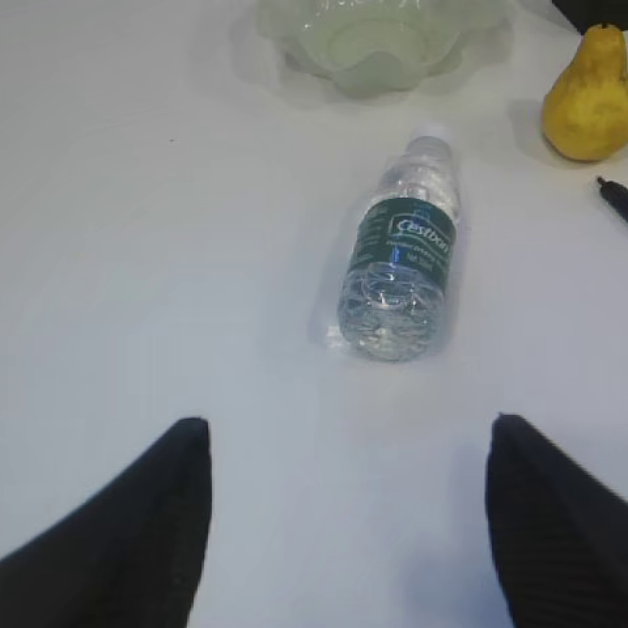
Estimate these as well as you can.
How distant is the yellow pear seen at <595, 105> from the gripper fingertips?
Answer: About 0.397 m.
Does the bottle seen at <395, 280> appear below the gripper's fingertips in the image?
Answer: No.
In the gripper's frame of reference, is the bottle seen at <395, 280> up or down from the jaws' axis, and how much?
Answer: Down 0.048 m.
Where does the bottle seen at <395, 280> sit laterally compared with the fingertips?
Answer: Right 0.029 m.
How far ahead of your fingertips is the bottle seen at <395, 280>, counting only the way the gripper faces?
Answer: About 0.231 m.
